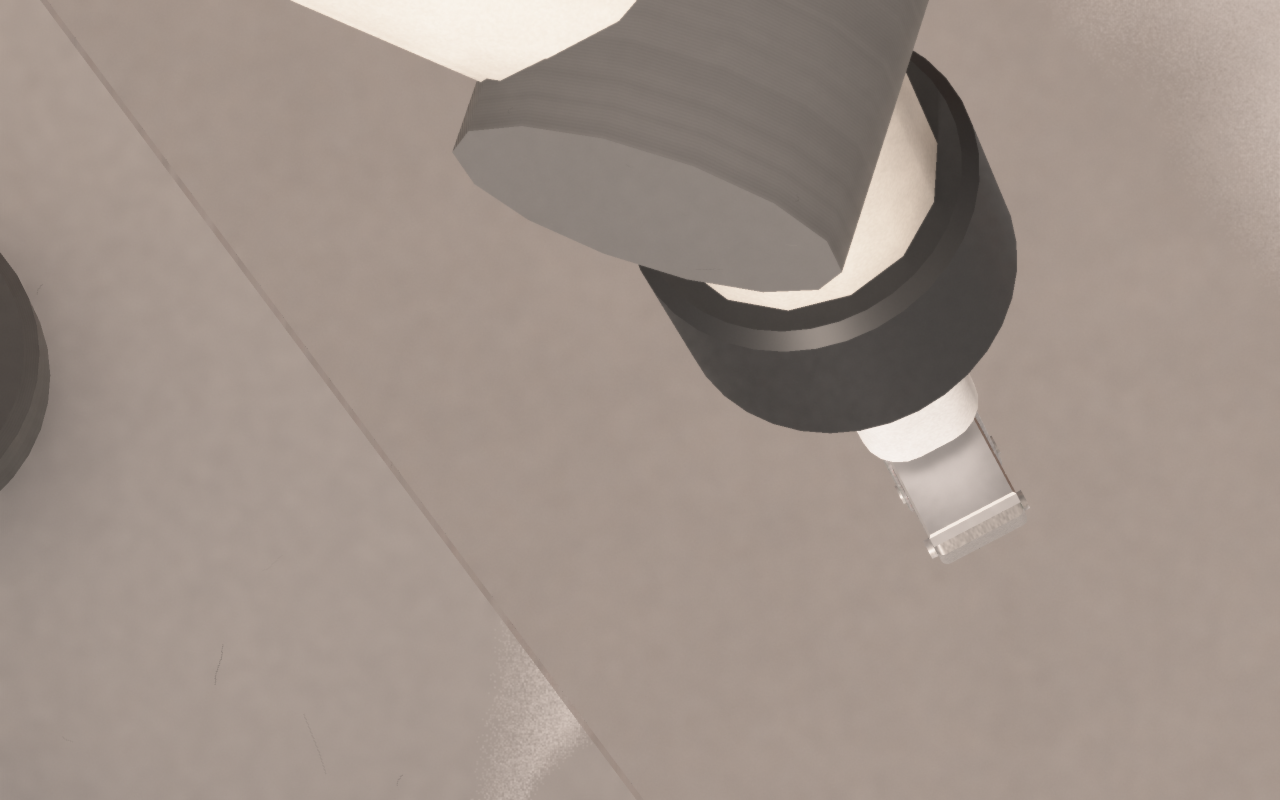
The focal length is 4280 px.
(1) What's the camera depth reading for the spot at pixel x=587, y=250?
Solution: 2.06 meters.
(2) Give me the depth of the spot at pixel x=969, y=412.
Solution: 0.91 meters.
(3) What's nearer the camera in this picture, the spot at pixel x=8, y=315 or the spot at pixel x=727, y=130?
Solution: The spot at pixel x=727, y=130.
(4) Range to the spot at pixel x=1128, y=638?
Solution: 2.02 meters.
